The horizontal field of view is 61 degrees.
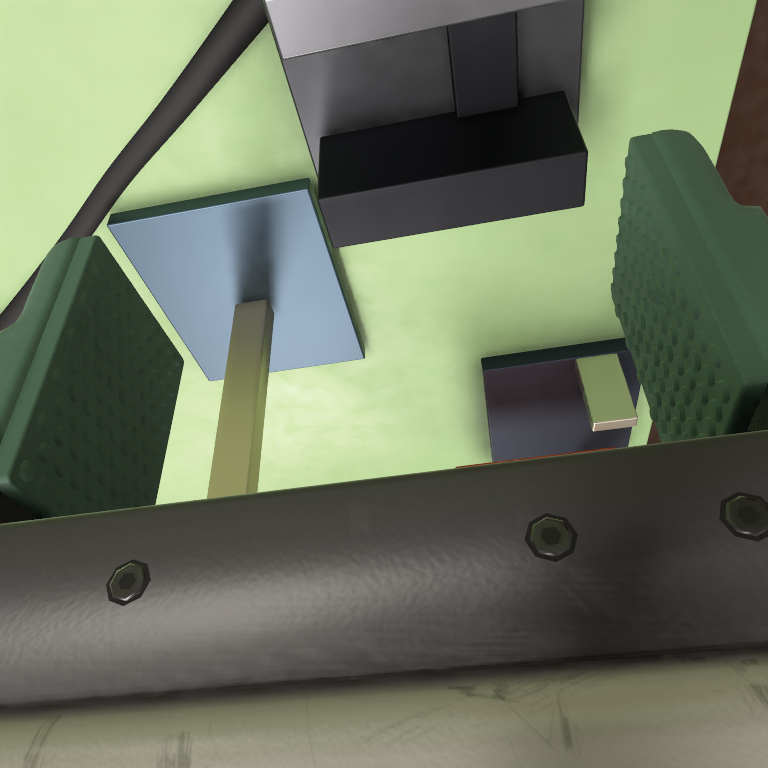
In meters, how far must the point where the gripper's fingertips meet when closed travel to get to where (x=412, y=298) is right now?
0.465

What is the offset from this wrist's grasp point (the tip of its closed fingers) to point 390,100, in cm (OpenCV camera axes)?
(0.7, -15.6, 28.6)

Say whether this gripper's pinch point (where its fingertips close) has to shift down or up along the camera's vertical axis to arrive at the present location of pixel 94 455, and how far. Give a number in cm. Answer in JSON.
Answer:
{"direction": "down", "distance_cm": 3.5}

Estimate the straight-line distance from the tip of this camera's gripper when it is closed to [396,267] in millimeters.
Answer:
438

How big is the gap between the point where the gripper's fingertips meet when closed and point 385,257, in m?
0.430

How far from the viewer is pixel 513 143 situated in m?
0.388

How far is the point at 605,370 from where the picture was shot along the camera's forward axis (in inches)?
24.50

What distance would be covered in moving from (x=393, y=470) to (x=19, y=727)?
0.777 metres

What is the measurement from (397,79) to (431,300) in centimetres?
22.3

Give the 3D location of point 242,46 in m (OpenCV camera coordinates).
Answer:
(-0.087, -0.208, 0.403)

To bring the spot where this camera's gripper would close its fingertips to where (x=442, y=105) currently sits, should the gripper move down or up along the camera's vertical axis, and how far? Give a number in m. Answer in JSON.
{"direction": "up", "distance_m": 0.155}

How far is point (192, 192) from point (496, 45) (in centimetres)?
24.5

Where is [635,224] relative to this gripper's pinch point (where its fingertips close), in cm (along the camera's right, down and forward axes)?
(4.6, -0.4, -1.7)

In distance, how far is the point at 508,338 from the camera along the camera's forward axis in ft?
2.095

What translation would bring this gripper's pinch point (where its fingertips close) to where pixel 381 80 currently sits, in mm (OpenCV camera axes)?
(1, -164, 275)

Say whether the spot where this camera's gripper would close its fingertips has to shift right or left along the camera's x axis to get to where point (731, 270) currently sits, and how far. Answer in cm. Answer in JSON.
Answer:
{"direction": "right", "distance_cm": 4.8}

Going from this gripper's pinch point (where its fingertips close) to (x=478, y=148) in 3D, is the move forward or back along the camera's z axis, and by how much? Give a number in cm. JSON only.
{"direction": "forward", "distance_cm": 26.3}

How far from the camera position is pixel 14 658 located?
6.5 cm

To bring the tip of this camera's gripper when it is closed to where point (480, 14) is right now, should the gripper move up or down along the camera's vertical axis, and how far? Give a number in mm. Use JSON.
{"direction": "up", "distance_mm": 152}

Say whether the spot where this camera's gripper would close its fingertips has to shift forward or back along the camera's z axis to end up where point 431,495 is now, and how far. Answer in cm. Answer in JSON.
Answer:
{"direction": "back", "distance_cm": 6.2}
